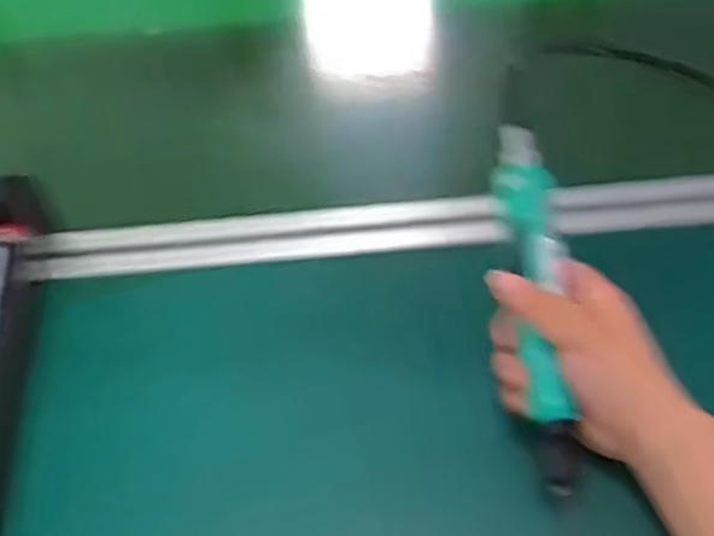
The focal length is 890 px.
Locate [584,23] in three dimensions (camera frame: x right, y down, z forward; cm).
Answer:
(28.8, -30.9, 111.9)

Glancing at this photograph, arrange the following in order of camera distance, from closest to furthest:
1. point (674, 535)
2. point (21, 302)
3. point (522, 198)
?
point (674, 535) < point (522, 198) < point (21, 302)

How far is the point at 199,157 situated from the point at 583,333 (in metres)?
1.106

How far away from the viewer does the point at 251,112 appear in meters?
1.479

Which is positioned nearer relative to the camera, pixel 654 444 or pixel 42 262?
pixel 654 444

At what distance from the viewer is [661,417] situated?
18.89 inches

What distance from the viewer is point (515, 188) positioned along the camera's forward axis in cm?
55.8

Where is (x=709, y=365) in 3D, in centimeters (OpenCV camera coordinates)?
(25.7, 7.1, 64.2)

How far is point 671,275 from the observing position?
2.083 ft

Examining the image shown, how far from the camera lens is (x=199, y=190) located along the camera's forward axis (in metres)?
1.535

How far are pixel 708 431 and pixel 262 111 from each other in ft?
3.681

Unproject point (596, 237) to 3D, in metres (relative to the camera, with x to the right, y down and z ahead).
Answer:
(0.186, -0.024, 0.685)

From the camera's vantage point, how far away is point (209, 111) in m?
1.473

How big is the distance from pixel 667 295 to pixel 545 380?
0.182 meters

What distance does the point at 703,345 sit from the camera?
63.8cm

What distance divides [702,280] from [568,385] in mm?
165

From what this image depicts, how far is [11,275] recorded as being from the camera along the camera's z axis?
0.632m

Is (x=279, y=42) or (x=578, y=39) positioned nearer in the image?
(x=578, y=39)

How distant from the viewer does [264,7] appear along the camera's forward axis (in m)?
1.382

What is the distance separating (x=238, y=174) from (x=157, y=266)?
0.909 meters

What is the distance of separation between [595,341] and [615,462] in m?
0.070

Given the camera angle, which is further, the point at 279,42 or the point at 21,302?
the point at 279,42

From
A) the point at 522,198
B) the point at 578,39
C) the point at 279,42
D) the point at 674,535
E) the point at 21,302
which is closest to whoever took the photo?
the point at 674,535
